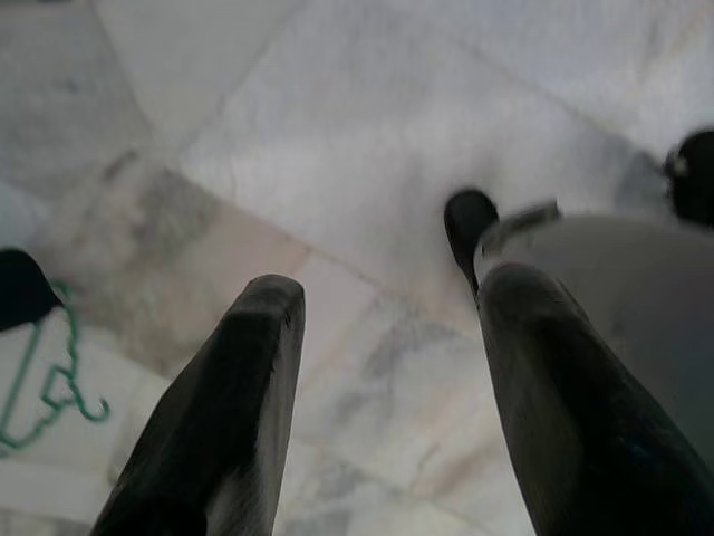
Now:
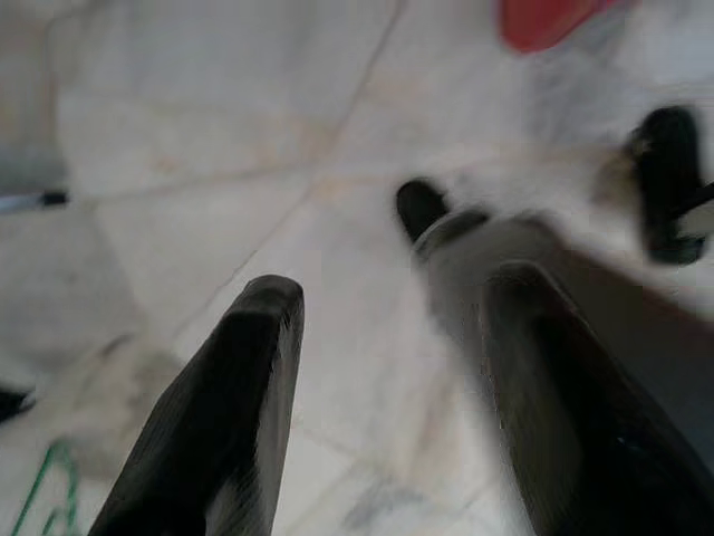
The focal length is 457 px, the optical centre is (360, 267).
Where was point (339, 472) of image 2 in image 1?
[360, 301]
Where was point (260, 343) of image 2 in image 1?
on the gripper
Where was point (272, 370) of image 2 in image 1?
on the gripper
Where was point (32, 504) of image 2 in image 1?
[32, 361]
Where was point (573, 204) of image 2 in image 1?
out of view
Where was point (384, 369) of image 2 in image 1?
[408, 172]
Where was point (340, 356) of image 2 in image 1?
[361, 160]
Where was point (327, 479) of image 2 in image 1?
[347, 310]
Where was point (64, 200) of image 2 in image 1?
out of view
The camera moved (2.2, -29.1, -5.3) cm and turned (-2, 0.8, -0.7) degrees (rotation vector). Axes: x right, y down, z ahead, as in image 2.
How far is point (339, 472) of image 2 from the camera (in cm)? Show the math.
Same point in image 1: (360, 301)
Lens distortion: small
With the camera's turn undone = (360, 301) rotated by (2, -0.8, 0.7) degrees = (353, 285)
Parallax in y = 285 - 472 = -187 px
Pixels from centre = 285 - 267 = 18 px
Depth = (focal length * move down - pixels from centre * move ahead) / parallax = (457 * (-29.1) - 18 * (-5.3)) / (-187) = (-13298.7 - (-95.4)) / (-187) = -13203.3 / (-187) = 70.6 cm
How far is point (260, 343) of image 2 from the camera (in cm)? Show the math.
Same point in image 1: it moves with the camera, so can't triangulate
Estimated depth ~ 6.9 cm
